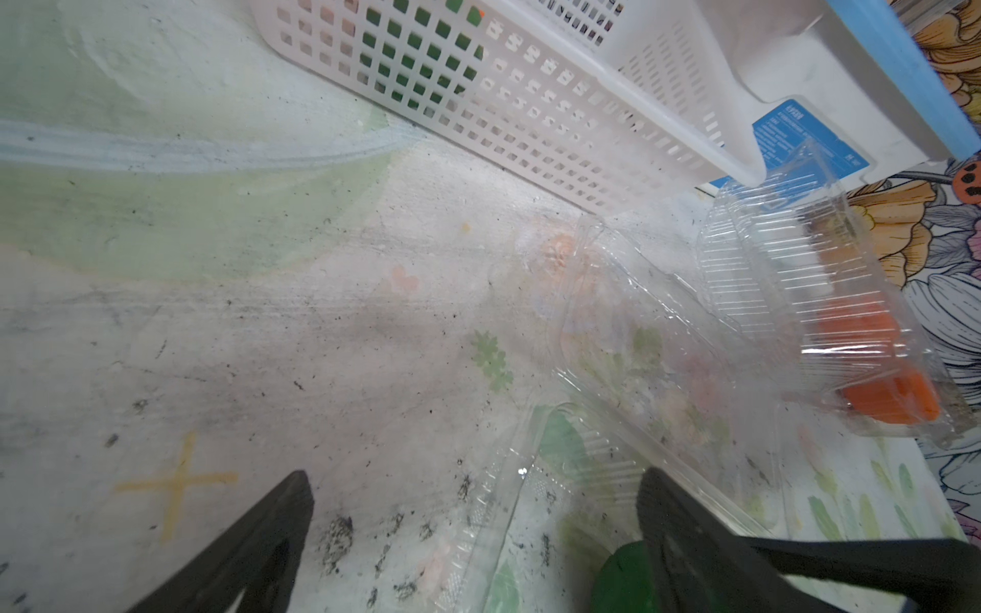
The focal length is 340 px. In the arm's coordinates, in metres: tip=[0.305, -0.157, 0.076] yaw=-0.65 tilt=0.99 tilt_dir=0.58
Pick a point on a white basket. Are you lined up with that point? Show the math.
White basket: at (498, 73)
Spot straight below the gripper: (406, 483)
Offset right in the picture ≈ 0.013 m
Offset up in the picture ≈ 0.182 m
Picture right, in the arm's axes = (cos(yaw), sin(yaw)) = (cos(-0.65), sin(-0.65)) = (0.796, -0.605)
Picture up, in the arm's axes = (-sin(yaw), cos(yaw)) = (0.605, 0.796)
Move = offset right × picture right + offset up × picture up = 0.013 × (0.796, -0.605) + 0.182 × (0.605, 0.796) = (0.120, 0.137) m
New position = tip + move = (0.305, -0.157) + (0.120, 0.137) = (0.425, -0.020) m
Length of the move = √(0.120² + 0.137²) = 0.182 m
Lined up (within 0.02 m)? 0.182 ≥ 0.02, so no
